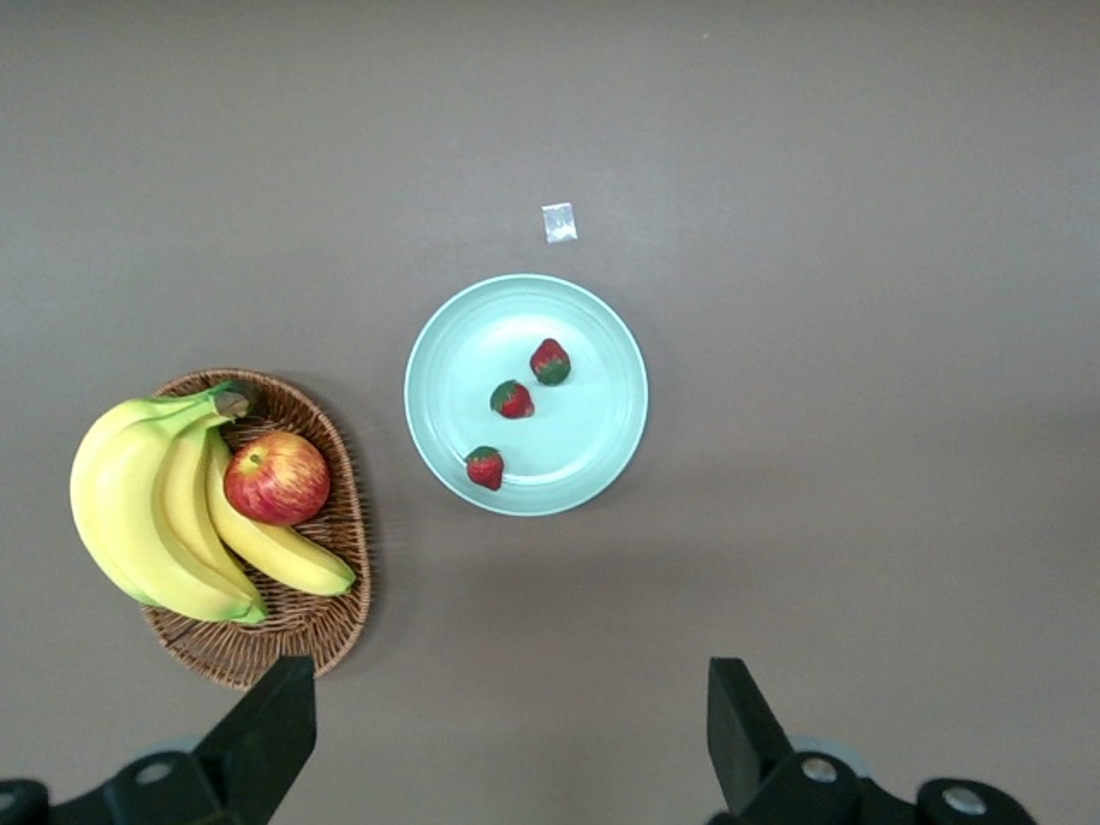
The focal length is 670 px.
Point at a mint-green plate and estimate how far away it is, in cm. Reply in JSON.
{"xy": [562, 454], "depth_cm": 56.3}
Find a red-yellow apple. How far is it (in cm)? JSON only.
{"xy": [277, 476], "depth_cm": 50.8}
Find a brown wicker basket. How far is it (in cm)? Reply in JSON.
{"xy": [231, 653], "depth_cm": 58.6}
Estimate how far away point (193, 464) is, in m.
0.51
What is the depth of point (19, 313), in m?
0.57
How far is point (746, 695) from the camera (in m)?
0.13
